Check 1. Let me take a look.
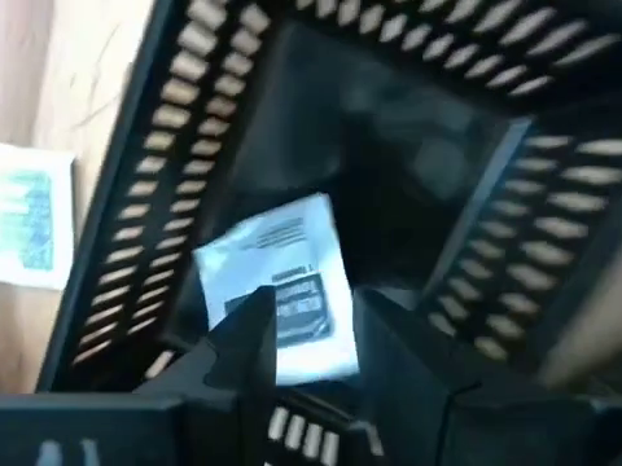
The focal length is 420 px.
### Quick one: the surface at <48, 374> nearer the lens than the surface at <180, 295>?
yes

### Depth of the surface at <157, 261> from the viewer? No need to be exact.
Approximately 14 cm.

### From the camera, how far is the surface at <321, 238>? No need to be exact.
Approximately 15 cm.

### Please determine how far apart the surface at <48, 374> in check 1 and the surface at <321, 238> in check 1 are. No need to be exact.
Roughly 10 cm.

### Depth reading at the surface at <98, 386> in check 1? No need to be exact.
I'd say 14 cm.

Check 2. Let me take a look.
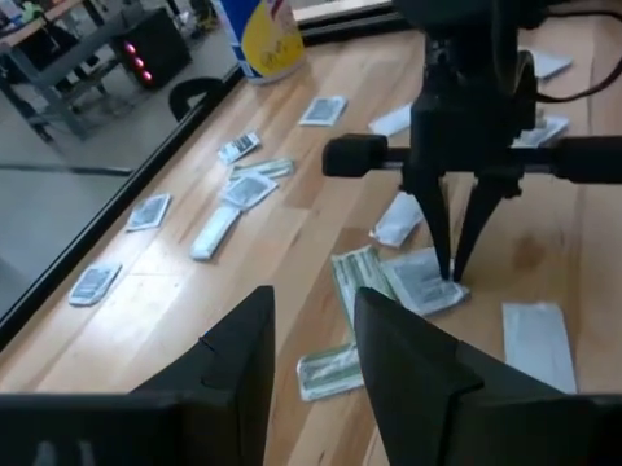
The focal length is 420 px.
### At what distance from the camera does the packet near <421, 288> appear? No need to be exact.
I'd estimate 32 cm.

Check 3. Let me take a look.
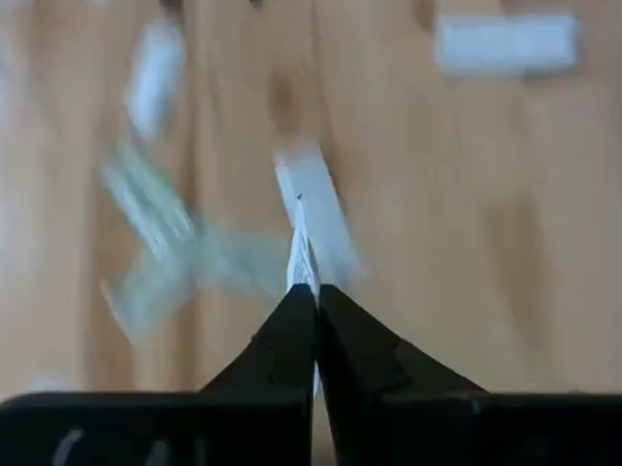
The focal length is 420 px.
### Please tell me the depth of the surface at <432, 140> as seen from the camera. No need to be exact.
The depth is 28 cm.

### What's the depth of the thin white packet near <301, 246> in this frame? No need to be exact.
It's roughly 27 cm from the lens.

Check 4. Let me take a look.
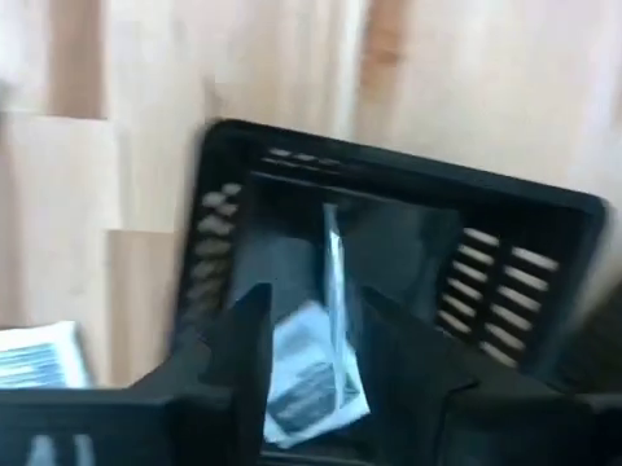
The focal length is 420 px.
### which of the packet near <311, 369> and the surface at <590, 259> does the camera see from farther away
Probably the packet near <311, 369>.

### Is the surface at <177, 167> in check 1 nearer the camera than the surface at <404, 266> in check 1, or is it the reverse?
The surface at <177, 167> in check 1 is closer.

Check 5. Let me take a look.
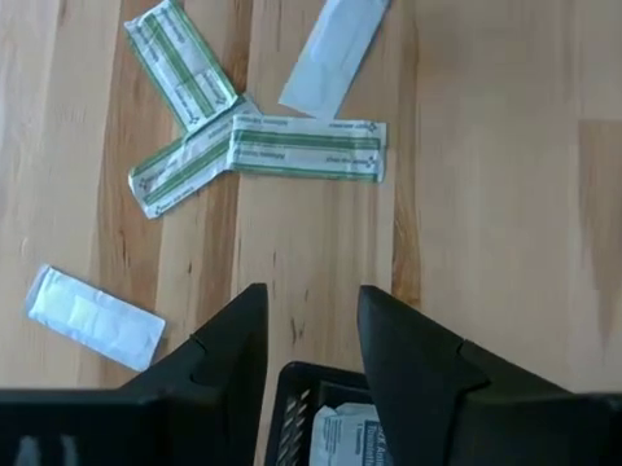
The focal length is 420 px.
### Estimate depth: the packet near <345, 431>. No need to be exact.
That's 22 cm.

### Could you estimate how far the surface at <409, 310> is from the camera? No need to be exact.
9 cm or so.

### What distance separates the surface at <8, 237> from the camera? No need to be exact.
About 25 cm.

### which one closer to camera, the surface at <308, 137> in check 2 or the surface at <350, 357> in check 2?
The surface at <350, 357> in check 2 is nearer.

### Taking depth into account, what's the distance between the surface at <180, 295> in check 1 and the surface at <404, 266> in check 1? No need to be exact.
Straight line: 9 cm.

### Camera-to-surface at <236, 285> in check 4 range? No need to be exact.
That's 16 cm.

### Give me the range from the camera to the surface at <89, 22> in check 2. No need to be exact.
Somewhere near 340 cm.

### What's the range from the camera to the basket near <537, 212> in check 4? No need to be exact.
Looks like 13 cm.

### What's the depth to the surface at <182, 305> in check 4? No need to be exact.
Estimated at 11 cm.

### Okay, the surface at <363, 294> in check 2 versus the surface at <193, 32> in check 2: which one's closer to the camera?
Pretty sure it's the surface at <363, 294> in check 2.

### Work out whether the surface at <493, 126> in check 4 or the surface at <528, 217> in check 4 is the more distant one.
Looks like the surface at <493, 126> in check 4.

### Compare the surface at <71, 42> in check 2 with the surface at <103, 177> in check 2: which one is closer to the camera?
It looks like the surface at <103, 177> in check 2 is nearer.

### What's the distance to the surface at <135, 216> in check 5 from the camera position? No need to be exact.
24 cm.

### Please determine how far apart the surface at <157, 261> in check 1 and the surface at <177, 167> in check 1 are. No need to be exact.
That's roughly 3 cm.

